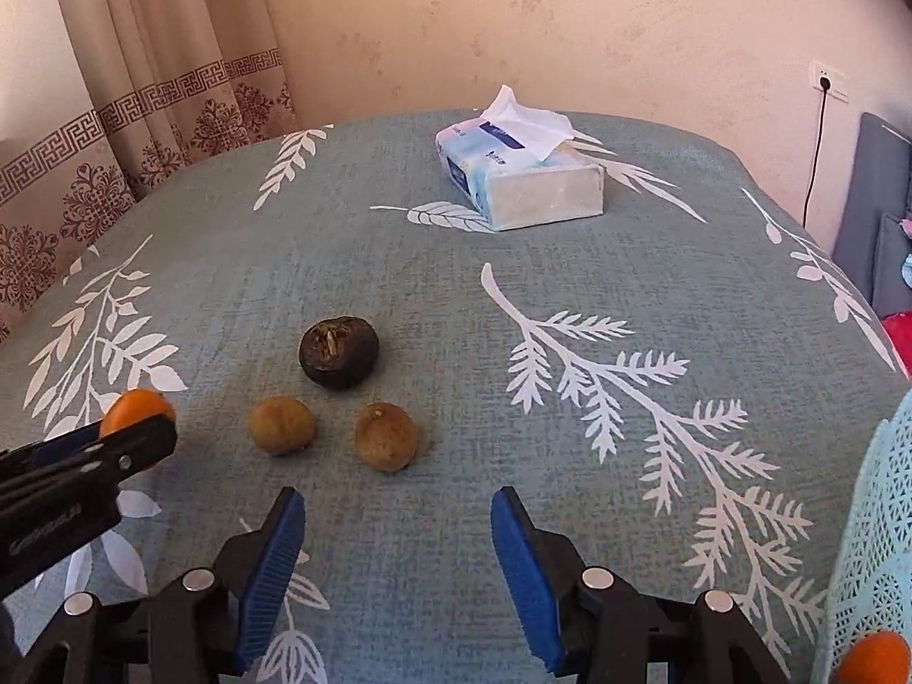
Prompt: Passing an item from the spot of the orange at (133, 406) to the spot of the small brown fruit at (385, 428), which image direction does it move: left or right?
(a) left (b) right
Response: (b) right

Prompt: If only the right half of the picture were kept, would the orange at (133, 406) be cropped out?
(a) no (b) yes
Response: (b) yes

